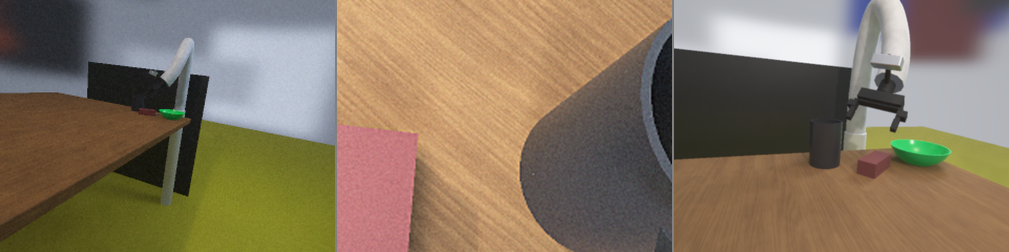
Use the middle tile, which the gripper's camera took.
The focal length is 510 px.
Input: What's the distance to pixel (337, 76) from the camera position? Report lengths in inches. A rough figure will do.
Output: It's roughly 9 inches from the lens.
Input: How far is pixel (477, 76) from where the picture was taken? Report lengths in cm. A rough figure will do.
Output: 26 centimeters or so.
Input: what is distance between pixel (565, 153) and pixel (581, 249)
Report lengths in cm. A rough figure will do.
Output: 6 centimeters
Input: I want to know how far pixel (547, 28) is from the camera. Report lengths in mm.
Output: Around 274 millimeters.
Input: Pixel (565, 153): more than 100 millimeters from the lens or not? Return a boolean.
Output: true
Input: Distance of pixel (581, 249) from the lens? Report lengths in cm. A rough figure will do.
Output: 24 centimeters, roughly.
